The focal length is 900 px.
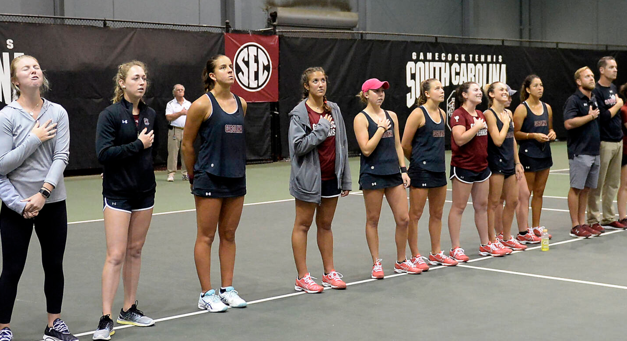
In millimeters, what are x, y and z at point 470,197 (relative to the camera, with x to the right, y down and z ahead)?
(2454, 415, 14230)

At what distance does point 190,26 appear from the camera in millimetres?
18209

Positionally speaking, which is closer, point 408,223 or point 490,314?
point 490,314

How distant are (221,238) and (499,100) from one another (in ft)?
10.9

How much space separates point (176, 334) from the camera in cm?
588

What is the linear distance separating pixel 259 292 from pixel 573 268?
288 cm

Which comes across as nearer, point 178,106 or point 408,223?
point 408,223

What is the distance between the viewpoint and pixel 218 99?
6.34 metres

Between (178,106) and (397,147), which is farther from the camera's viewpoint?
(178,106)

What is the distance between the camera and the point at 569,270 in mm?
7998

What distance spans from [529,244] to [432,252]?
156 cm

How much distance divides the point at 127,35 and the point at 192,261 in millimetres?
9618

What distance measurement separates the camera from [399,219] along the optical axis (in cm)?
771

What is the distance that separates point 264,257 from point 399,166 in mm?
1773

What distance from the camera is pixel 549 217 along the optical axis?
1132 cm

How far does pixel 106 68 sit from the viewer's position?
16.8m

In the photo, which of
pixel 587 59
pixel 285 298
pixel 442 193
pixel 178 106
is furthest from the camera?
pixel 587 59

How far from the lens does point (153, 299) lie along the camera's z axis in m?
6.89

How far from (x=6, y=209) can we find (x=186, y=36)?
13.1 metres

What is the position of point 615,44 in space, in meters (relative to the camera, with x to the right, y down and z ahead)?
(10.21, -4.26, 30.70)

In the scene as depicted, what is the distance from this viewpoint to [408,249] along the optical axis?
9033 mm

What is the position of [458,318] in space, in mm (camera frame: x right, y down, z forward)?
(1002, 1021, 6298)

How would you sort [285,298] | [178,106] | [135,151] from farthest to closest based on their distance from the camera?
[178,106], [285,298], [135,151]
